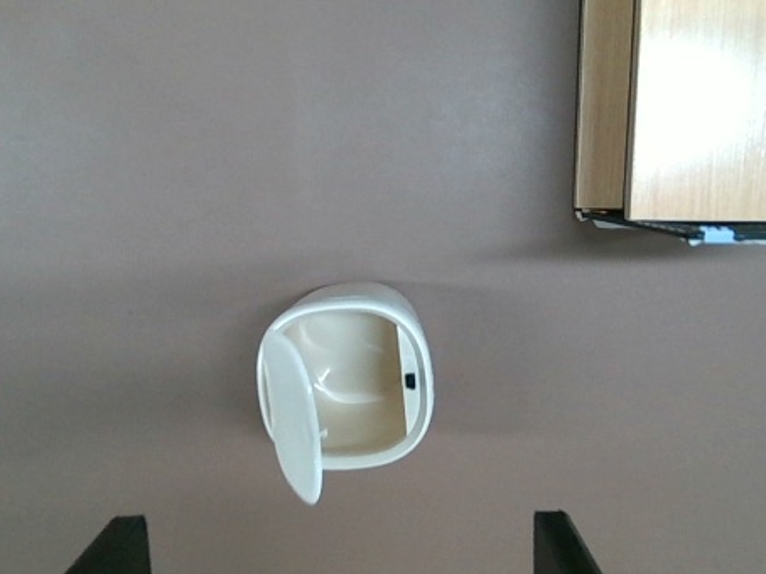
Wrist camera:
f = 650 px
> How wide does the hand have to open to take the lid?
Something like 38 mm.
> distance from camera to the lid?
It's roughly 494 mm from the lens.
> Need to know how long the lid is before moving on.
That's around 124 mm.
